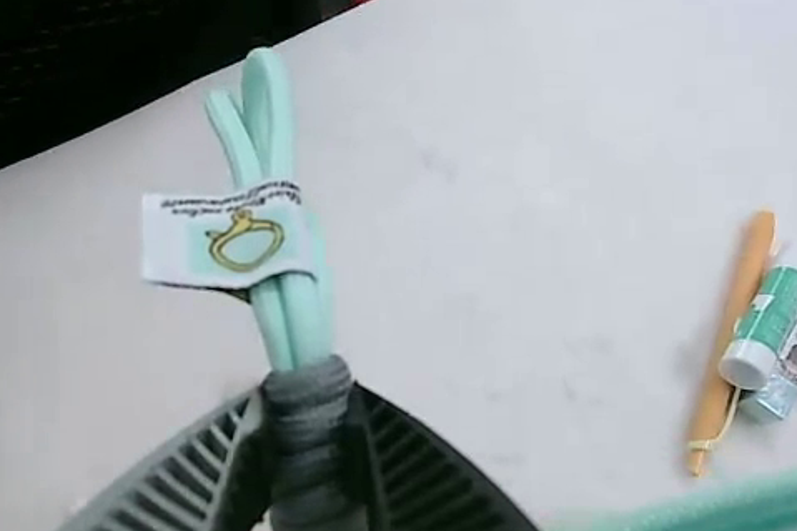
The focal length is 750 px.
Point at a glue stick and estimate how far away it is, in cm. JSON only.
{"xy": [749, 362], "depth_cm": 32.5}
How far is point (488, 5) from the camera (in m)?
0.454
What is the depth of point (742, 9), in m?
0.439
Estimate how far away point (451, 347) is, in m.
0.364
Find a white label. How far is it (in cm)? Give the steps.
Position in the image: (238, 240)
Endpoints: (144, 246), (306, 229)
Size in pixels = sqrt((306 - 144)^2 + (246 - 229)^2) = 163 px
Real size: about 3.0 cm
Distance = focal length * real size / size in pixels = 750 * 3.0 / 163 = 13.8 cm
